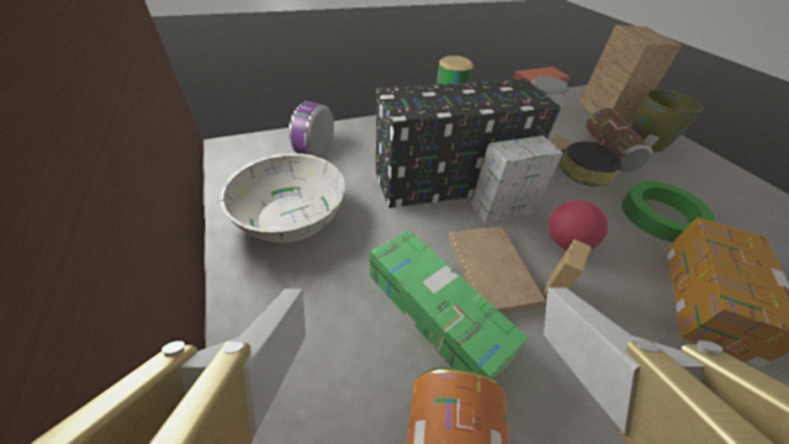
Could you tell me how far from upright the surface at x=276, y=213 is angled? 90 deg.
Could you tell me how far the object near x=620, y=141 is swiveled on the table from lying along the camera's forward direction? 3 deg.
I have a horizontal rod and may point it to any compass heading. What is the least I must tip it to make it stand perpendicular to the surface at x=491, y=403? 60 deg.
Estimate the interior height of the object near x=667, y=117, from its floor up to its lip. 7.8cm.
